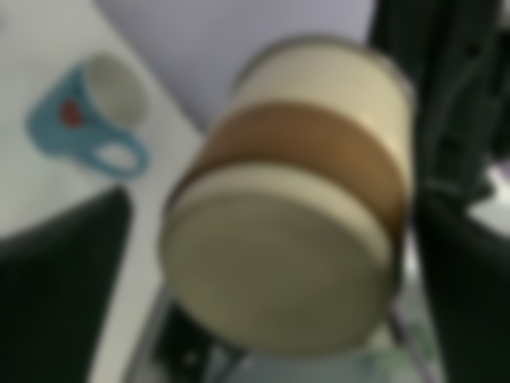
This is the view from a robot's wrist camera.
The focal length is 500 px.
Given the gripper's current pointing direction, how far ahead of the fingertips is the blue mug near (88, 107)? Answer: 0.22 m
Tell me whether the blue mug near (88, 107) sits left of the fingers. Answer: yes
